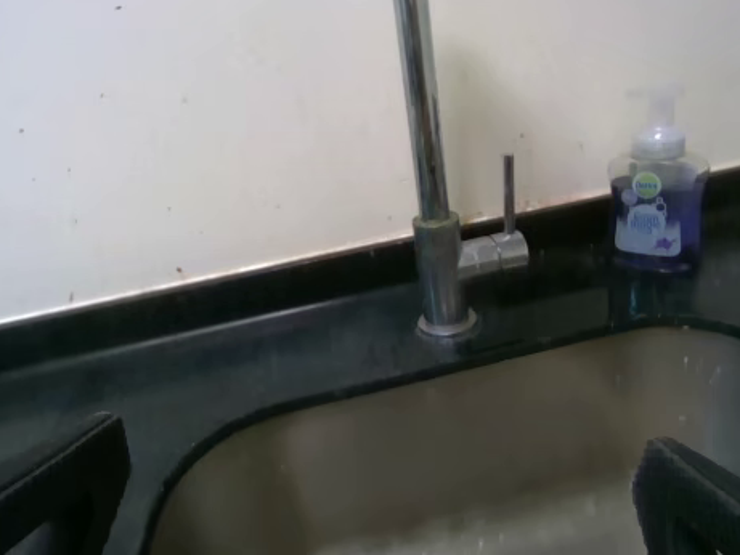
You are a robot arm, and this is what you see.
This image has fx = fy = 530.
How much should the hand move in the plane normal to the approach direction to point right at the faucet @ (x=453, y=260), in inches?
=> right 2.0 inches, down 4.6 inches
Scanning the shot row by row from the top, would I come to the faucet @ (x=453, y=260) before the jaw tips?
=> yes
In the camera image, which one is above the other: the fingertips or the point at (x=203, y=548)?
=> the fingertips
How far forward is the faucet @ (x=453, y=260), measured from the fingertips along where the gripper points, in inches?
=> 12.2 inches
